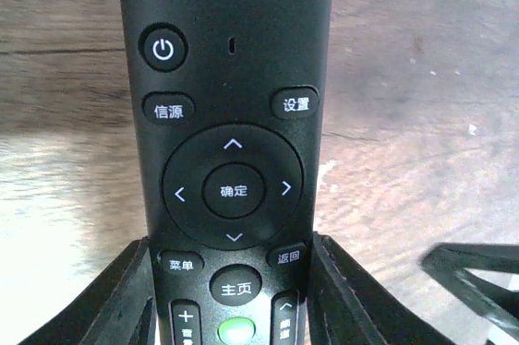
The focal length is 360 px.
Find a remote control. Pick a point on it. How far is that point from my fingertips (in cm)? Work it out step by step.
Where the fingertips would meet: pixel (230, 258), depth ~ 9.5 cm
Remote control: pixel (227, 63), depth ~ 6.6 cm
Ahead = object depth - fingertip depth = 6.6 - 9.5 = -2.9 cm
Right of the fingertips ~ -0.1 cm
Down from the fingertips ~ -4.6 cm
Distance = sqrt(ahead**2 + right**2 + down**2) = sqrt((-2.9)**2 + (-0.1)**2 + (-4.6)**2) = 5.4 cm
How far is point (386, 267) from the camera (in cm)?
27.3
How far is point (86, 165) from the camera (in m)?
0.117
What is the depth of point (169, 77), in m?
0.066
